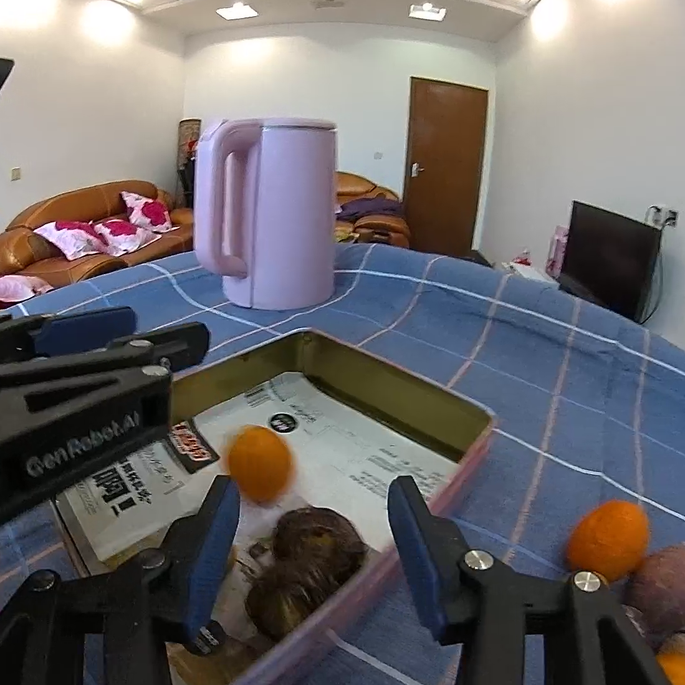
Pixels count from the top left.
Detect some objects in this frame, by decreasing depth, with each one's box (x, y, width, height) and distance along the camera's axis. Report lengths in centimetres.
brown wooden door: [404, 77, 85, 180], 332.9 cm
brown leather sofa: [335, 171, 75, 77], 304.3 cm
pink floral pillow: [120, 191, 56, 42], 256.9 cm
pink floral pillow: [95, 218, 65, 39], 212.3 cm
pink floral pillow: [34, 221, 74, 40], 179.4 cm
black television: [558, 201, 104, 121], 124.1 cm
lilac electric kettle: [194, 118, 143, 192], 35.5 cm
newspaper sheet: [64, 372, 392, 188], 22.2 cm
orange fruit: [225, 426, 69, 78], 17.5 cm
dark brown round vegetable: [272, 507, 96, 79], 14.6 cm
orange fruit: [565, 501, 85, 82], 12.7 cm
dark brown round vegetable: [245, 559, 94, 83], 12.0 cm

